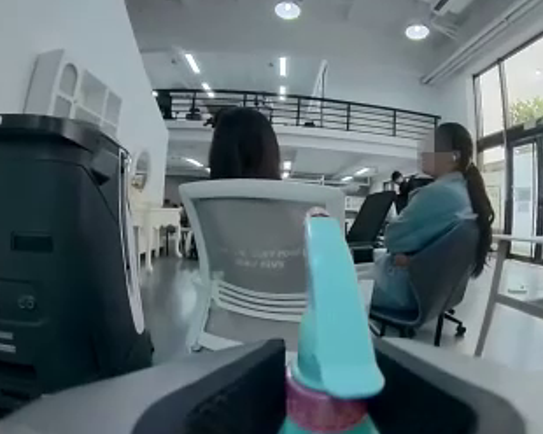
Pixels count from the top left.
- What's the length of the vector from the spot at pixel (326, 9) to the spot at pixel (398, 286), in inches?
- approximately 230.8 inches
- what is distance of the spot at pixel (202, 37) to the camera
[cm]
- approximately 507.7 centimeters
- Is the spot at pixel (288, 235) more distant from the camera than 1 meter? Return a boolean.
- false
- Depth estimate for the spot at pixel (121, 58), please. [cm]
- approximately 248.6 centimeters
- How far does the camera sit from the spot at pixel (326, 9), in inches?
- approximately 177.2 inches
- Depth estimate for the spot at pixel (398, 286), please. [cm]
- approximately 88.6 centimeters
